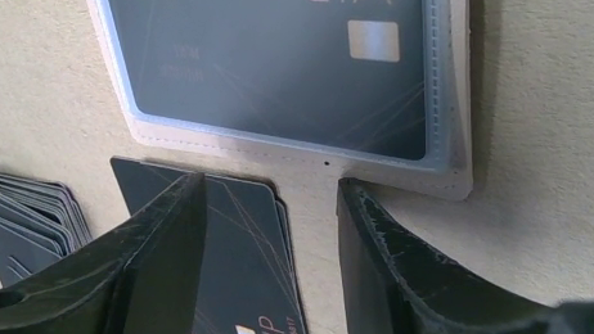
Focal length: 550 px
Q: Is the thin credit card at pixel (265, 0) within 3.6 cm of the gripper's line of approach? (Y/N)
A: N.
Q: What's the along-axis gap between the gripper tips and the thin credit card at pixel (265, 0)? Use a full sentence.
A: In the gripper's forward direction, the gap from the tips to the thin credit card at pixel (265, 0) measures 1.6 cm.
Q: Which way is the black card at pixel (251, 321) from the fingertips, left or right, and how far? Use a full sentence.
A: To line the gripper up with the black card at pixel (251, 321), it needs to move 1.0 cm left.
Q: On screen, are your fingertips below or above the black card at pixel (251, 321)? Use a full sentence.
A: The fingertips appear above the black card at pixel (251, 321) in the picture.
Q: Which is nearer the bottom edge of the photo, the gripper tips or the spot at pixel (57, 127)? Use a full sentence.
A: The gripper tips are closer to the bottom edge than the spot at pixel (57, 127).
